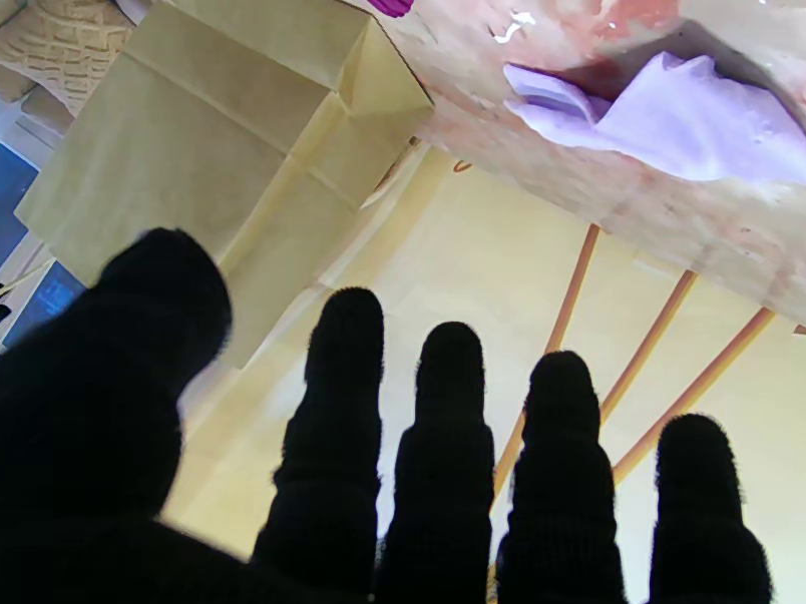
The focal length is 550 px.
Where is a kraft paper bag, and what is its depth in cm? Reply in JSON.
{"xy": [196, 139], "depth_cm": 39.5}
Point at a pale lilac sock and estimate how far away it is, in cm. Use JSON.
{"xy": [668, 120], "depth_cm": 22.3}
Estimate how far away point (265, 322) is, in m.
0.45
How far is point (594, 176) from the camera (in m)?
0.39
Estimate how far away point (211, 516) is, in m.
0.59
